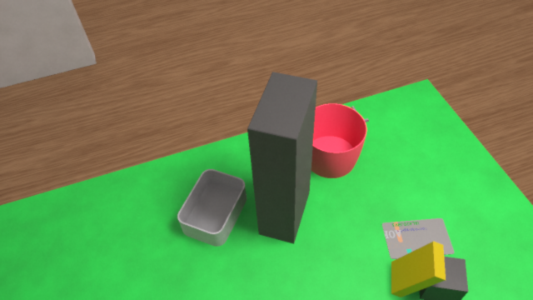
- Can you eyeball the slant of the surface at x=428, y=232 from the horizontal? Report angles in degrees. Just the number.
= 0
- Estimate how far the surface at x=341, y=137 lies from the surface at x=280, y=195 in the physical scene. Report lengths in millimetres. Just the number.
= 230
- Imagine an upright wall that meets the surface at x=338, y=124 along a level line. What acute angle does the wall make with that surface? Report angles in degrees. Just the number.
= 6
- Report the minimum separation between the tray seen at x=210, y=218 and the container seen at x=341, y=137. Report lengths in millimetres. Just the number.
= 101
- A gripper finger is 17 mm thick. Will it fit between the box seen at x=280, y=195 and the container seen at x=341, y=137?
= yes
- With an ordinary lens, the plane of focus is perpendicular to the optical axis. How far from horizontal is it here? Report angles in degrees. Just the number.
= 37
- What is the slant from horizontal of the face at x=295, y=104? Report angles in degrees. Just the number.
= 0
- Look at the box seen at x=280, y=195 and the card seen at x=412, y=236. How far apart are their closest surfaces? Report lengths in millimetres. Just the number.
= 110
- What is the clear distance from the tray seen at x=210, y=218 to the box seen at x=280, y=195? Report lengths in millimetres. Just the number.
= 35
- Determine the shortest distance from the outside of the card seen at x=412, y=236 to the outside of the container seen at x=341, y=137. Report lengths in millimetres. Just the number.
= 92
